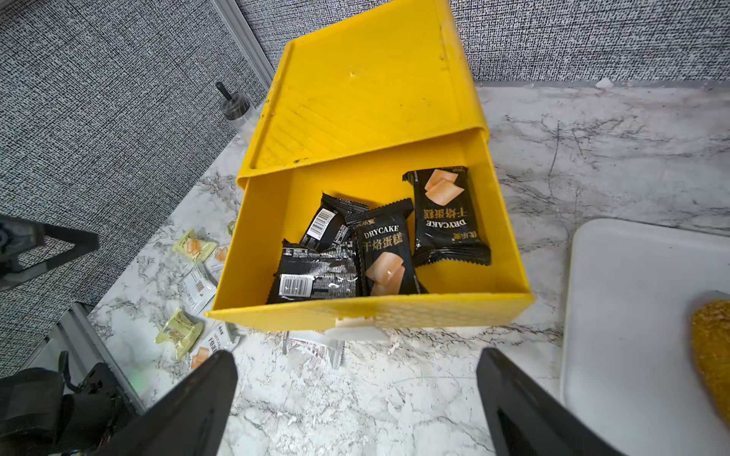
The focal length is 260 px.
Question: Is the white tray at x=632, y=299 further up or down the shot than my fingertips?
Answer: up

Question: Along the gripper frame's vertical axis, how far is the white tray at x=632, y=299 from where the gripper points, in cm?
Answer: 9.9 down

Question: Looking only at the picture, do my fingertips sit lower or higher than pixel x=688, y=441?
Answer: higher

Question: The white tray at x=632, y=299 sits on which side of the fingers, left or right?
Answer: right

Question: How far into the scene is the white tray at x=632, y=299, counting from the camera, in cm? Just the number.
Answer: 26.6

